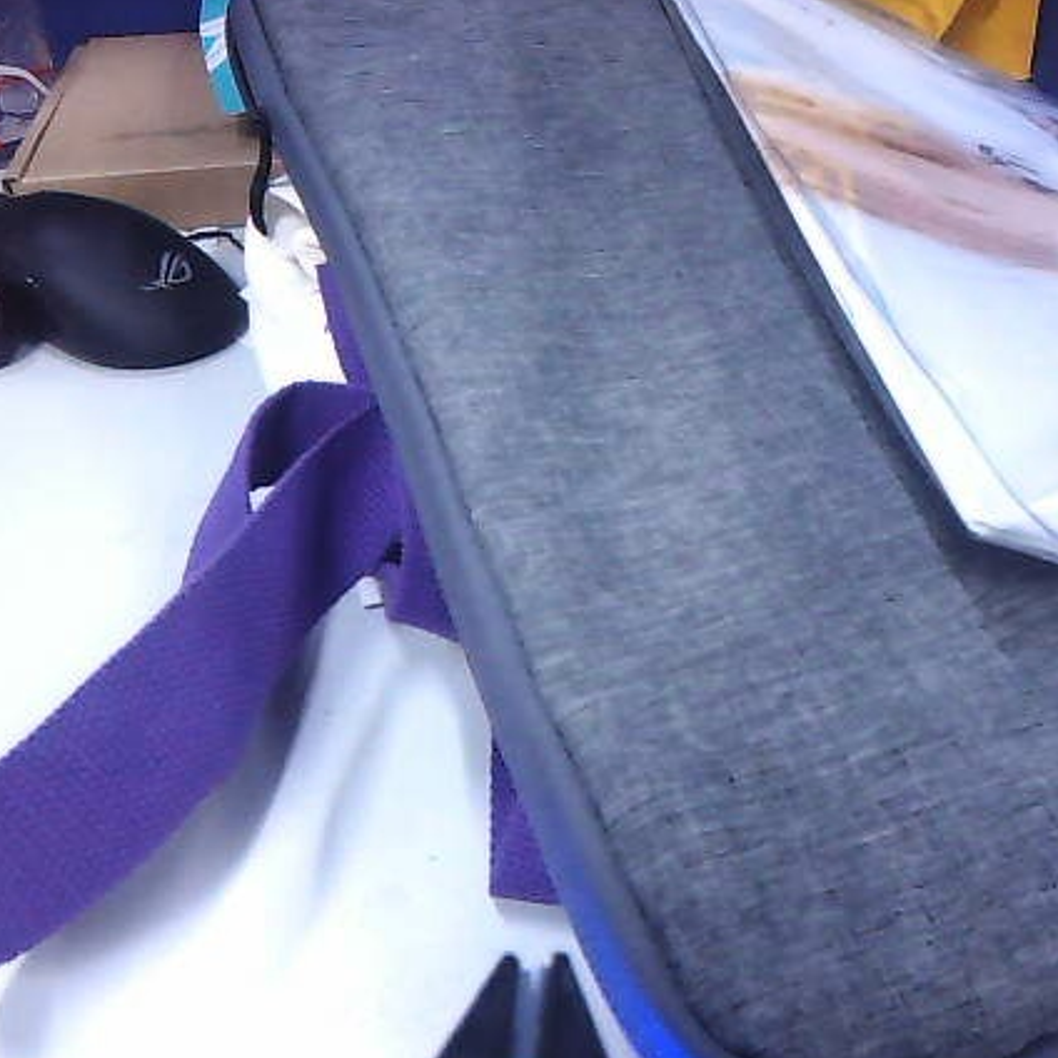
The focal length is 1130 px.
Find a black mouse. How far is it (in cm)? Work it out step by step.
Location: (78, 273)
Opposite edges: (78, 195), (78, 358)
Apparent size = 358 - 195 = 163 px
Real size: about 5.6 cm
Depth = focal length * real size / apparent size = 1130 * 5.6 / 163 = 38.8 cm
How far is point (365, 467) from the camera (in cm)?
24.4
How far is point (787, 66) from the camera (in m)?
0.291
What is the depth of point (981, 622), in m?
0.179
